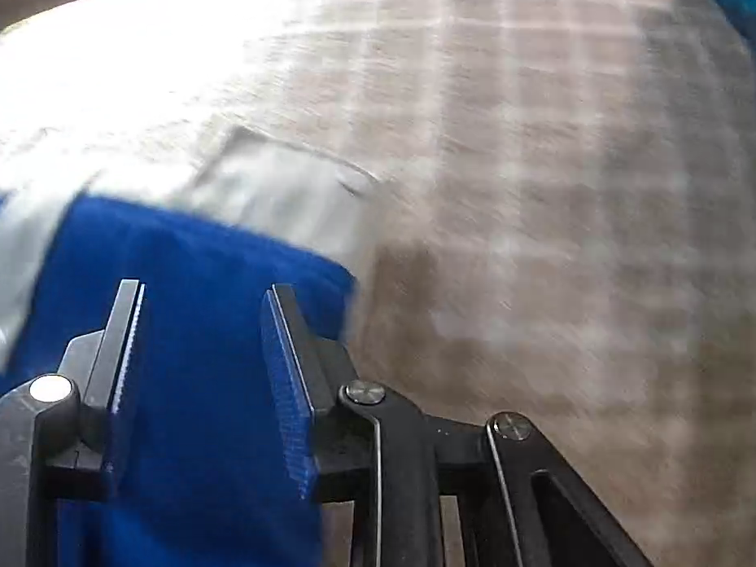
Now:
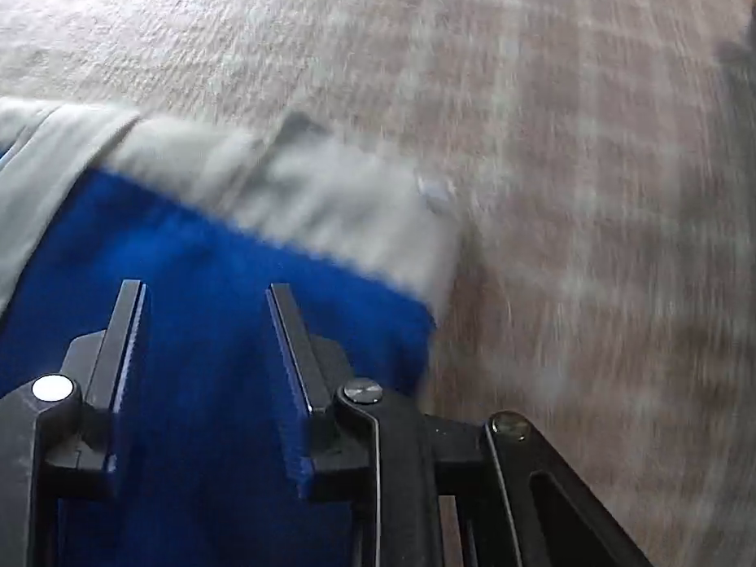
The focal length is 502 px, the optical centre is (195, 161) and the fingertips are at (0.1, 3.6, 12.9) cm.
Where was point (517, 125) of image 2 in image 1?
[445, 124]
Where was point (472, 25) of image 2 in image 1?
[402, 49]
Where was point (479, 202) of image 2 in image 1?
[414, 192]
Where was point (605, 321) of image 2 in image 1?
[538, 271]
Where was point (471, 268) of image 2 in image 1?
[404, 243]
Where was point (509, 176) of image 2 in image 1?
[439, 167]
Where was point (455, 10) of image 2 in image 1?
[386, 39]
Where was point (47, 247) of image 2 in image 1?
[54, 263]
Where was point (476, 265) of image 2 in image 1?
[410, 240]
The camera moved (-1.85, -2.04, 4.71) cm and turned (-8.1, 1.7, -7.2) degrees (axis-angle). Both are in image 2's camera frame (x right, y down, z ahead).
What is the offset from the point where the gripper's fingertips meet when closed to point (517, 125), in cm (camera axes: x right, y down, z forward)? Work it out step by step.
In image 1: (445, 124)
Lens distortion: too large to triangulate
Depth by eye ≈ 19.1 cm
Right of the camera ≈ 14.5 cm
Down from the camera ≈ -1.6 cm
From the fingertips = (right, down, depth) − fingertips = (14.5, -1.6, 19.1) − (0.1, 3.6, 12.9) = (14.4, -5.2, 6.2) cm
Is that point where the fingertips would close? no
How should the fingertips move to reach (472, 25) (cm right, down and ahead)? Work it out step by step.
In image 1: (402, 49)
Lens distortion: too large to triangulate
Depth by eye ≈ 23.0 cm
Right of the camera ≈ 14.7 cm
Down from the camera ≈ -7.2 cm
From the fingertips = (right, down, depth) − fingertips = (14.7, -7.2, 23.0) − (0.1, 3.6, 12.9) = (14.6, -10.8, 10.1) cm
Is that point where the fingertips would close? no
